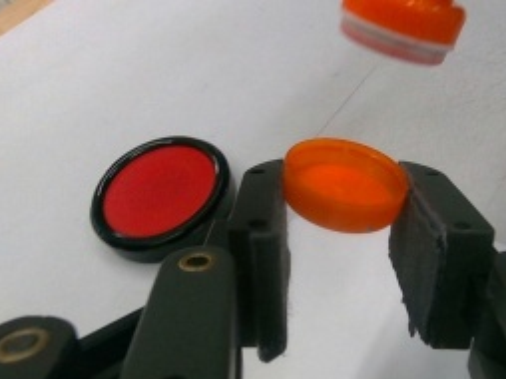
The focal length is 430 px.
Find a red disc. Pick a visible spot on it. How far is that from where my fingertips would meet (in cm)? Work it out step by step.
Where the fingertips would meet: pixel (329, 220), depth ≈ 10.8 cm
Red disc: pixel (160, 192), depth ≈ 20.4 cm
Forward = object depth - fingertip depth = 20.4 - 10.8 = 9.6 cm
Right of the fingertips ≈ -7.6 cm
Down from the fingertips ≈ -1.8 cm
Total distance = √(forward² + right² + down²) = √(9.6² + (-7.6)² + (-1.8)²) = 12.4 cm
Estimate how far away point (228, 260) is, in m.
0.076
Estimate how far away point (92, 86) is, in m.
0.283
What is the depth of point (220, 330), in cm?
6.1
